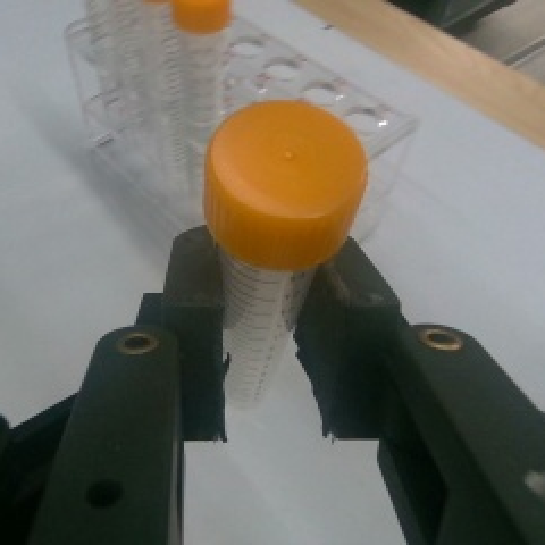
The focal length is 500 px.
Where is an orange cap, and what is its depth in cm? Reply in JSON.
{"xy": [287, 153], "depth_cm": 5.8}
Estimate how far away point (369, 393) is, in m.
0.078
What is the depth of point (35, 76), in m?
0.336
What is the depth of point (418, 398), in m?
0.063
